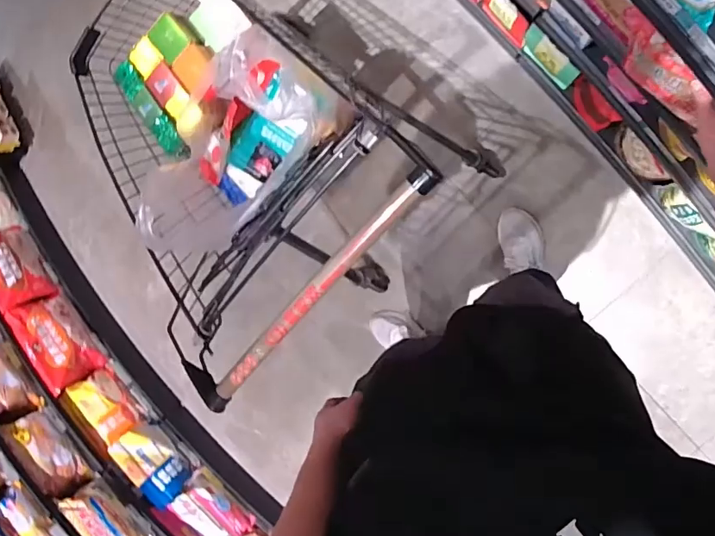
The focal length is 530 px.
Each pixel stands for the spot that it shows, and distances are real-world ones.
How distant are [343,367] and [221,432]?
0.542m

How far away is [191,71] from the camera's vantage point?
0.955 m

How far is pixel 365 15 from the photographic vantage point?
1.404 meters

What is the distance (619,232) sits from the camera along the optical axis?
1.355 m

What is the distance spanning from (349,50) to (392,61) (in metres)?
0.128

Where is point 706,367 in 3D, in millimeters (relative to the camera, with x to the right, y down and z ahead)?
(995, 312, 1282)

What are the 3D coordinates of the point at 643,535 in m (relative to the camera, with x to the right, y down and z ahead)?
(0.130, 0.137, 0.209)

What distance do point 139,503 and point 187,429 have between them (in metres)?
0.333

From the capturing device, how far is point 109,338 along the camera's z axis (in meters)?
1.724

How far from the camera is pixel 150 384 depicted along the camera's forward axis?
175.3cm

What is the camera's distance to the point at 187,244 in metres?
0.926

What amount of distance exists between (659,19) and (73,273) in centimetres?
194.2

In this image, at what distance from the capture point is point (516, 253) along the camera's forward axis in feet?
4.266

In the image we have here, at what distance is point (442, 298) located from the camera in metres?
1.500

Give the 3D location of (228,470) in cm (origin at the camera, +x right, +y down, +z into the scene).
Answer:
(-48.0, 68.5, 171.3)

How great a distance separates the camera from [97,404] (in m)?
1.534
